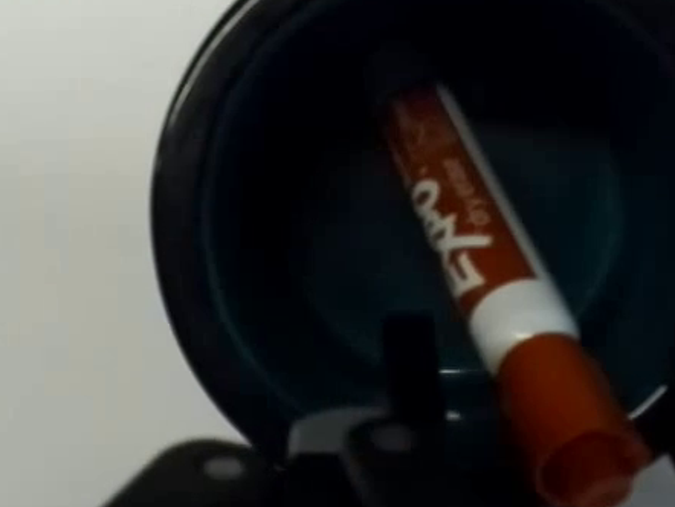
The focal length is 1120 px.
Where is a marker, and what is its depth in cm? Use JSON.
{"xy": [585, 449], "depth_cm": 16.6}
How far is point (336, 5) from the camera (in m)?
0.183
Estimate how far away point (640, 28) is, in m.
0.177
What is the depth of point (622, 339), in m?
0.212
